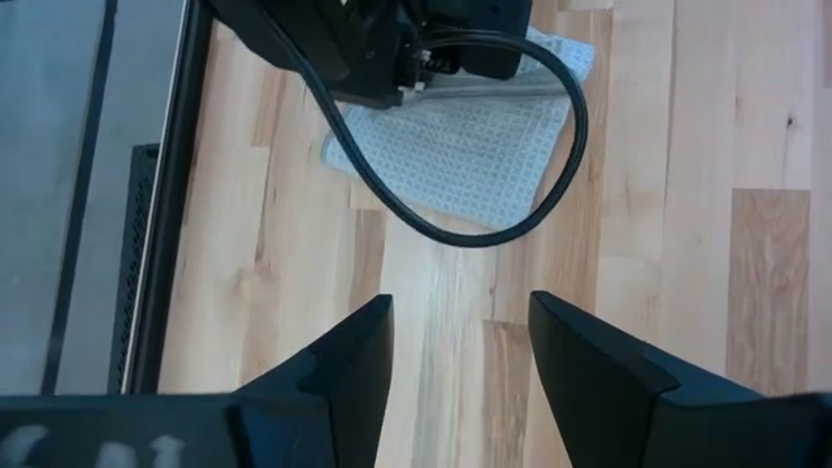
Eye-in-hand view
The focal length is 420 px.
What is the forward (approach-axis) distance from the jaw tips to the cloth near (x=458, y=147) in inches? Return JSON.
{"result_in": 10.6}
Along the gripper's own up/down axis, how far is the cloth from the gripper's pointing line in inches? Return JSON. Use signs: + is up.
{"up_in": 0.2}
